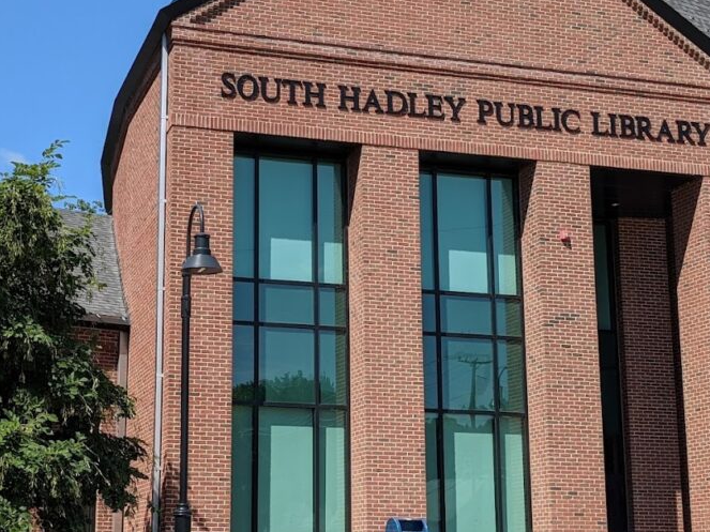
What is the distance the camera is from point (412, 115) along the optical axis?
22237 millimetres

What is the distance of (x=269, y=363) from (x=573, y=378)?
536cm

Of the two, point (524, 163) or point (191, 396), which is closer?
point (191, 396)

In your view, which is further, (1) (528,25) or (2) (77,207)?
(1) (528,25)

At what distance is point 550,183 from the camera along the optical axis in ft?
75.3

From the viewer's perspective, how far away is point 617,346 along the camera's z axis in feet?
82.0

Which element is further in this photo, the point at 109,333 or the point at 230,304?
the point at 109,333

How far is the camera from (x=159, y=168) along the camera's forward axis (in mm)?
21115

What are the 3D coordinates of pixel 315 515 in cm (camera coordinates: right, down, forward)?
(-66, 413, 2080)

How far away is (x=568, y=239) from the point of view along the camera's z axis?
74.7 ft

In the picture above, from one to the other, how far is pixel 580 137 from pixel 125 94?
8746 millimetres

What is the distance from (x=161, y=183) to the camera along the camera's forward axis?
68.3 ft

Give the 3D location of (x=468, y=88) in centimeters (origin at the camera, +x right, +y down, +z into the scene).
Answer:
(204, -320, 2274)

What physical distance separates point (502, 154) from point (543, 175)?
863 millimetres

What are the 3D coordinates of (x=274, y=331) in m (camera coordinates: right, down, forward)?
(-1.37, 1.11, 21.31)

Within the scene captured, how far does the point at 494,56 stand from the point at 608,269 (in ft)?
17.0

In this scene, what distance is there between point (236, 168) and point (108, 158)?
23.3 ft

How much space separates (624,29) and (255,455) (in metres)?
10.9

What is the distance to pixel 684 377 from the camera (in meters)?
24.2

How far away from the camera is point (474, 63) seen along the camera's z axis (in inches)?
900

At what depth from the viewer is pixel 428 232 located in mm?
22752
